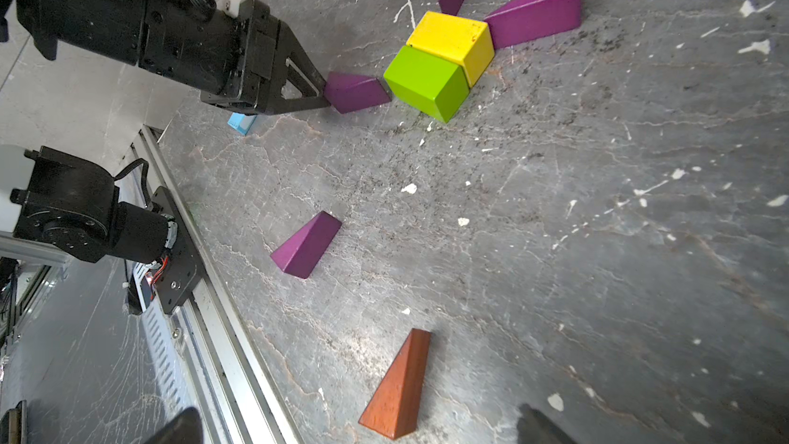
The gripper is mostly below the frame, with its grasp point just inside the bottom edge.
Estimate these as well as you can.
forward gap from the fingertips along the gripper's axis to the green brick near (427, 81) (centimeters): 20.0
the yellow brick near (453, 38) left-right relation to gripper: right
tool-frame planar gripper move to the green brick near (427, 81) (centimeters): 4.4 right, 8.1 up
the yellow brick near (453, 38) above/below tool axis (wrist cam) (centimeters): 10.8 up
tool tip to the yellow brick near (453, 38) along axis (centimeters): 21.2
